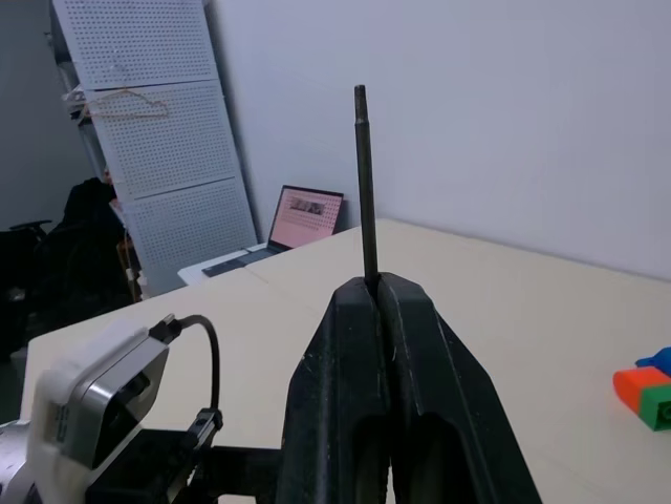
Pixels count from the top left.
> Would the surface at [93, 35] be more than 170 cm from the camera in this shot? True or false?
False.
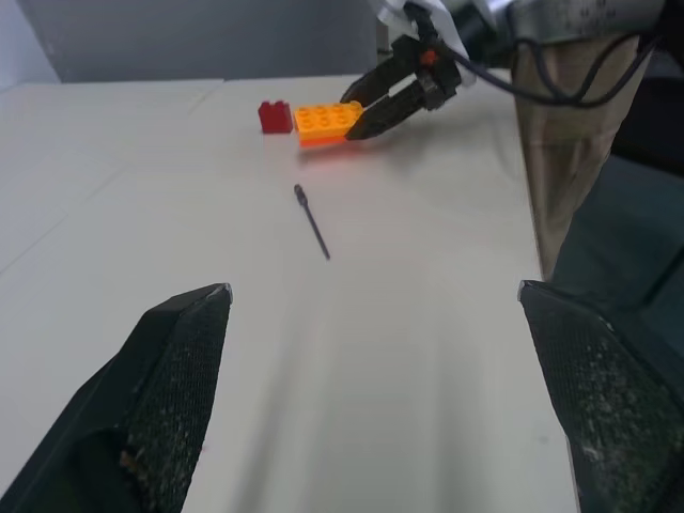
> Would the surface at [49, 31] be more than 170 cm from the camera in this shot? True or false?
False.
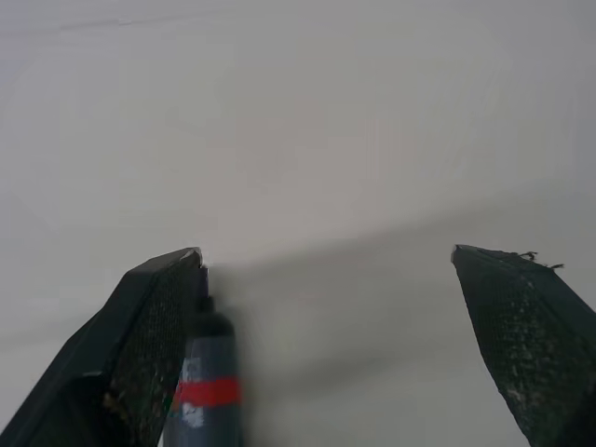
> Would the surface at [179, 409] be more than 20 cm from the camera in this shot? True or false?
False.
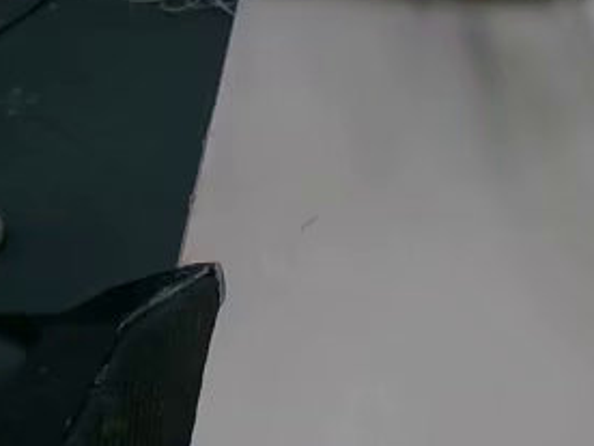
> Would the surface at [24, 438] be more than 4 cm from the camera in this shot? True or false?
True.
